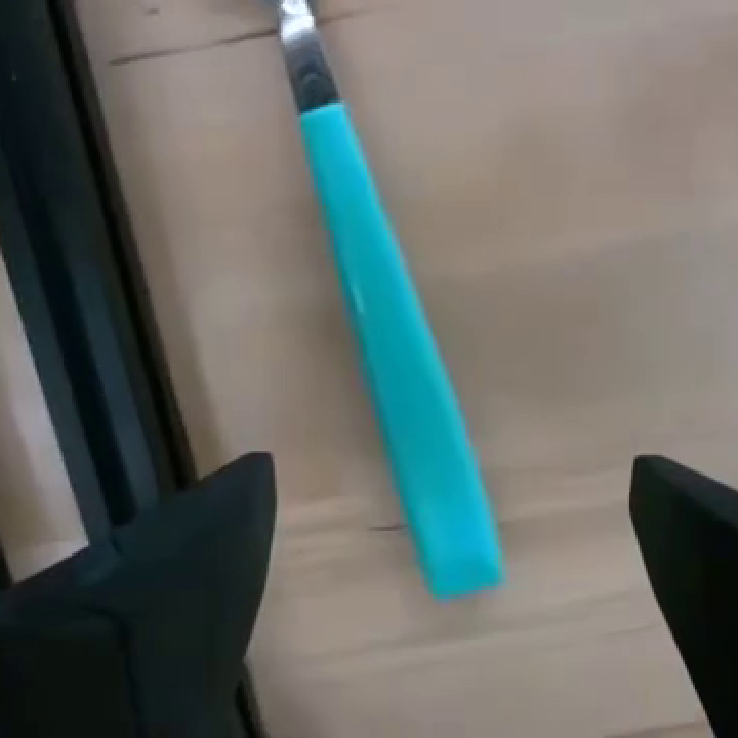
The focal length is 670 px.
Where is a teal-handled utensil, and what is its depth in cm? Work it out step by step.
Pixel: (396, 400)
Endpoints: (345, 305), (416, 283)
Apparent span = √((416 − 345)² + (305 − 283)²) = 74 px
Real span ≈ 1.6 cm
Depth = focal length × real span / apparent span = 670 × 1.6 / 74 = 14.5 cm
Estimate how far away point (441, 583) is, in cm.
15.4
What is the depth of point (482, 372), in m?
0.16
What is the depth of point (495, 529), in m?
0.16
